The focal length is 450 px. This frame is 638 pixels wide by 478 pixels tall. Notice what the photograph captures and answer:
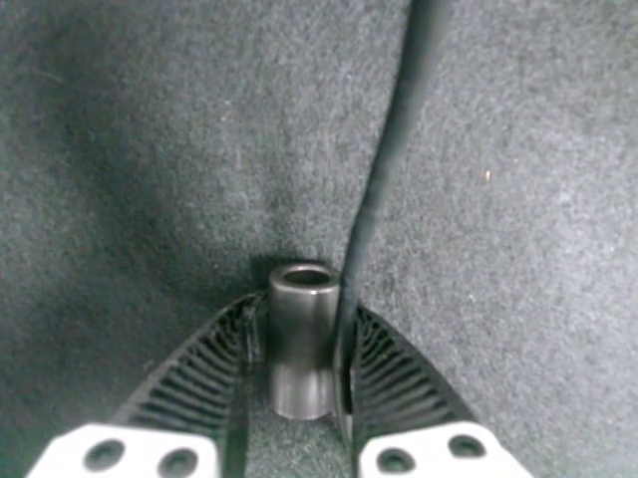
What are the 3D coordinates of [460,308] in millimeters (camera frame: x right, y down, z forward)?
(36, 19, 126)

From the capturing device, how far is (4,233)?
0.12 metres

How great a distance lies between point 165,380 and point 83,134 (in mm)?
71

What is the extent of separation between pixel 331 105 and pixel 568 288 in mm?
79

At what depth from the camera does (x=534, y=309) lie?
12.4 centimetres

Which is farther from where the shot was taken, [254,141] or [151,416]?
[254,141]

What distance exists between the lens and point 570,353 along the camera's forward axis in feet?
0.41

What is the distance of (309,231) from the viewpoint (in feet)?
0.40

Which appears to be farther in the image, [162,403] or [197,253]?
[197,253]

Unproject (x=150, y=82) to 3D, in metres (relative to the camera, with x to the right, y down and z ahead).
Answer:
(-0.046, -0.040, 0.115)

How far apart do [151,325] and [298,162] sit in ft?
0.21

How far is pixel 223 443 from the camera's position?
8.2 cm

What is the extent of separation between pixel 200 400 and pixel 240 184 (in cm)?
5.5

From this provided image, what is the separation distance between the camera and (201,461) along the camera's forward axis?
0.07m

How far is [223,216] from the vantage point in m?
0.12

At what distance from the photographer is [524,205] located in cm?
11.7

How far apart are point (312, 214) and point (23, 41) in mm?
87

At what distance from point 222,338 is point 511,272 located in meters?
0.08

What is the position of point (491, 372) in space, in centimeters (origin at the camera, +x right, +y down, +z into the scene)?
(4.6, 3.8, 13.0)

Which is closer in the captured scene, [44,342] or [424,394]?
[424,394]

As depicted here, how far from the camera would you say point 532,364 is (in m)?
0.13
